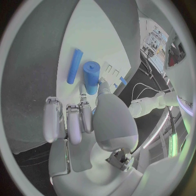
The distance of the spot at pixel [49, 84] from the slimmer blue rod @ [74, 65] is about 6.0 centimeters.
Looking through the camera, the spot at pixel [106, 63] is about 14.1 centimeters away.
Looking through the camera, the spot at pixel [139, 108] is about 32.0 centimeters away.
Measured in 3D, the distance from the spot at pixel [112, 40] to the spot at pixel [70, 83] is 12.3 centimeters.
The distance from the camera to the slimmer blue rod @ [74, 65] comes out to 7.7 centimeters.
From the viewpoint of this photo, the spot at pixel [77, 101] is 17.4 centimeters away.
